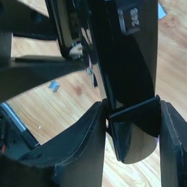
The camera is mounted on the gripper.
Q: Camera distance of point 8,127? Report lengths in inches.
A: I'd estimate 18.5 in.
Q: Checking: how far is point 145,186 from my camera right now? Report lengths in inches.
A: Around 12.7 in.
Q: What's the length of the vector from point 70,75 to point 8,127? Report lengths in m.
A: approx 0.154 m
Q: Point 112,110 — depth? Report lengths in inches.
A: 5.0 in or so.
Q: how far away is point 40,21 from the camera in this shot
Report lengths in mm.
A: Estimated at 159 mm.
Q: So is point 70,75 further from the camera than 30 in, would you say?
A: no
